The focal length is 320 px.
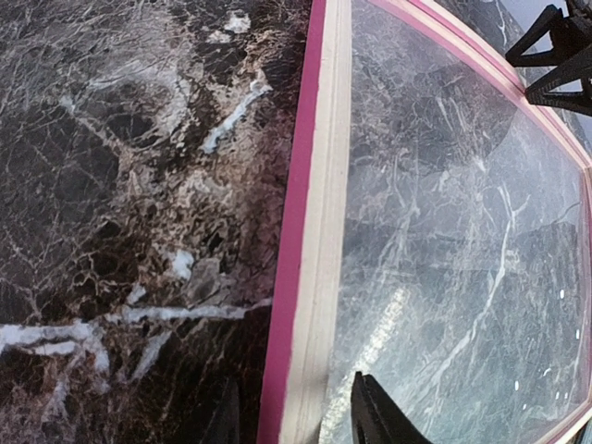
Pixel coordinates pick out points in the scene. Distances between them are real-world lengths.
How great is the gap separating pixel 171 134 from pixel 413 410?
6.19 inches

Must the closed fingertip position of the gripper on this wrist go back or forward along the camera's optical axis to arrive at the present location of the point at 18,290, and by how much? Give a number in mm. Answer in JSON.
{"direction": "back", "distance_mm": 18}

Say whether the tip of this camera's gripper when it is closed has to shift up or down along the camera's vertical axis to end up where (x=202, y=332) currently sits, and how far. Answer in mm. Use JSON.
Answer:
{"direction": "up", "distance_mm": 18}

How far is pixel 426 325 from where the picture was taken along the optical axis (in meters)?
0.134

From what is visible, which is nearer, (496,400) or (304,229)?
(304,229)

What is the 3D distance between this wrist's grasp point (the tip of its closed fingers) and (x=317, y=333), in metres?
0.021

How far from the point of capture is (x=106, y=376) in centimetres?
8.1

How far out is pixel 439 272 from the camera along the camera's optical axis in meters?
0.143

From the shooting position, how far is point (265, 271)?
109mm

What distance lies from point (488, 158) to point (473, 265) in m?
0.081

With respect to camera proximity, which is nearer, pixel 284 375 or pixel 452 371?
pixel 284 375

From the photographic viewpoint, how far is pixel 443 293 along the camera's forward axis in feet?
0.466

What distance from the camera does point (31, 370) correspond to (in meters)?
0.071

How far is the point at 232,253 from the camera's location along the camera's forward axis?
0.106 meters

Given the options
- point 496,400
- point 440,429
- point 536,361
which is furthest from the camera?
point 536,361

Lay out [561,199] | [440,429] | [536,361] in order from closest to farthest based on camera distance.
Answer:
[440,429], [536,361], [561,199]

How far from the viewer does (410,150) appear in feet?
0.492

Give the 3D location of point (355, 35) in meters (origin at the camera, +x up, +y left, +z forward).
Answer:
(0.104, -0.038, 0.153)

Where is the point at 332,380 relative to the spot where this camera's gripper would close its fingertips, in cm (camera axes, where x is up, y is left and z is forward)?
(-0.6, -1.5, 1.8)

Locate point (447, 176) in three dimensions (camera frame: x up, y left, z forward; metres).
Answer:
(0.026, -0.088, 0.159)

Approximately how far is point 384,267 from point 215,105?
0.095 meters

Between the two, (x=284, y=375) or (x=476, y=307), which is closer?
(x=284, y=375)

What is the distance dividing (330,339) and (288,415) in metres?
0.029

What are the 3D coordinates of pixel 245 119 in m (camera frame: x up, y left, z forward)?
(0.040, 0.016, 0.117)

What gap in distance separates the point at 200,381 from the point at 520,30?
560mm

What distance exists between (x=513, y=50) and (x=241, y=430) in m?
0.359

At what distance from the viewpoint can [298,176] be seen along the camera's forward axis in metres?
0.113
